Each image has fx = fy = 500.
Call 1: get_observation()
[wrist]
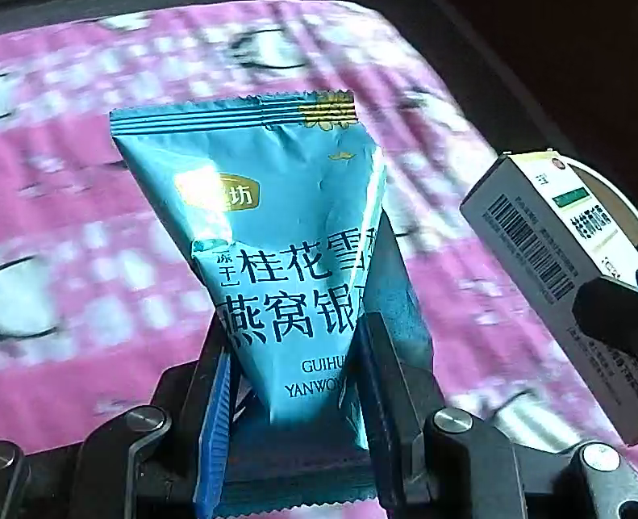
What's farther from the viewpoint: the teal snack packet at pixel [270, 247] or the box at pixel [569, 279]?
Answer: the box
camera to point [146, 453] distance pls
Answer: 2.9 inches
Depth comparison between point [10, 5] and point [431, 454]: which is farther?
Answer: point [10, 5]
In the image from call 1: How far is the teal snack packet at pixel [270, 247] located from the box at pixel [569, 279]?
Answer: 3.7 inches
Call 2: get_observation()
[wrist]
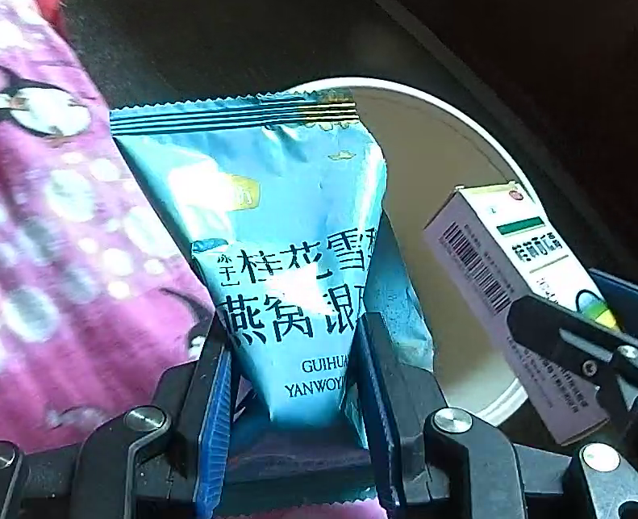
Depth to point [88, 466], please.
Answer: 2.6 inches
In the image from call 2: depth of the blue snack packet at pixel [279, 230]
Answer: 4.7 inches
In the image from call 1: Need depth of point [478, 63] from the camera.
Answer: 51.2 inches
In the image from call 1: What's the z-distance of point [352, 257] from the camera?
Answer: 4.8 inches
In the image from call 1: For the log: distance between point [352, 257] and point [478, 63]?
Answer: 54.3 inches
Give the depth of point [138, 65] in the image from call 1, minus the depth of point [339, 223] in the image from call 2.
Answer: 6.1 inches
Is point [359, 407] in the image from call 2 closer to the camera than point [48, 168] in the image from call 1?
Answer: yep
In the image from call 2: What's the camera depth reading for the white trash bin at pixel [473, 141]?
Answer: 15.3 inches
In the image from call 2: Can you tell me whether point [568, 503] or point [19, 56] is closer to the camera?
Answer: point [568, 503]
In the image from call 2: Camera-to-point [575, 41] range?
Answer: 31.1 inches
